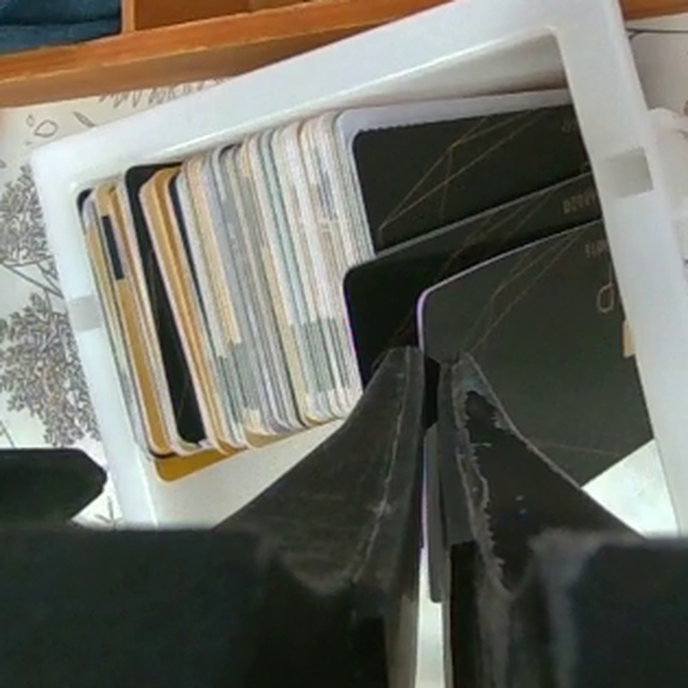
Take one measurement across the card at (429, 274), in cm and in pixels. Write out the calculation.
True size ≈ 4.7 cm
Opposite edges: (350, 330), (567, 179)
Apparent size = sqrt((567 - 350)^2 + (330 - 179)^2) = 264 px
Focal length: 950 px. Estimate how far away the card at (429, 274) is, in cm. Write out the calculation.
Distance from the camera = focal length * true size / apparent size = 950 * 4.7 / 264 = 16.9 cm
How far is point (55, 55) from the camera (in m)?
0.220
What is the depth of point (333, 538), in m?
0.077
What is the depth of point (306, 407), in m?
0.170
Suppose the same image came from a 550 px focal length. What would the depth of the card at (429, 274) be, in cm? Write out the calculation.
Distance from the camera = focal length * true size / apparent size = 550 * 4.7 / 264 = 9.8 cm
